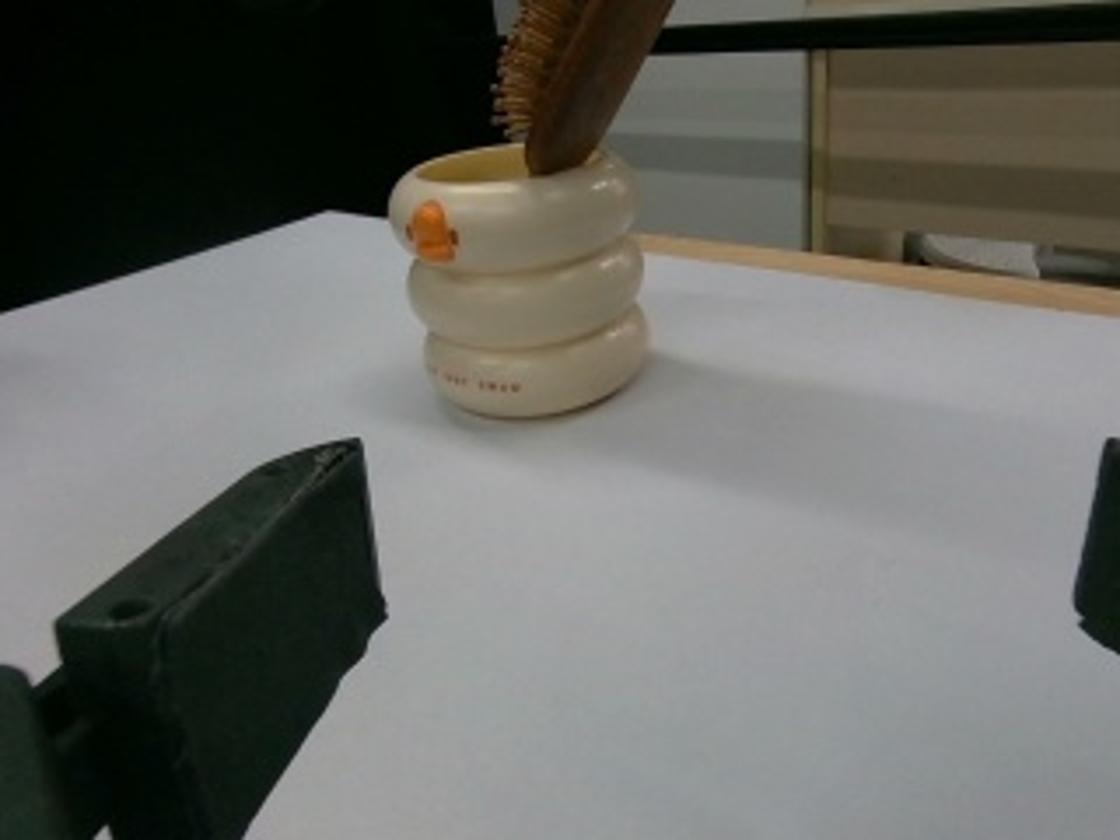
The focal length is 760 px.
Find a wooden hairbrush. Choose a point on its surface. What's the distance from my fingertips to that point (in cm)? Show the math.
Where the fingertips would meet: at (716, 463), depth ≈ 11.2 cm
Wooden hairbrush: at (579, 43), depth ≈ 25.2 cm
Ahead = object depth - fingertip depth = 25.2 - 11.2 = 14.0 cm
Right of the fingertips ≈ -3.4 cm
Down from the fingertips ≈ -13.1 cm
Distance = √(ahead² + right² + down²) = √(14.0² + (-3.4)² + (-13.1)²) = 19.5 cm
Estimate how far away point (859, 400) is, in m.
0.32
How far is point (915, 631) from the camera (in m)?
0.21
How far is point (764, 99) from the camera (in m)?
1.45
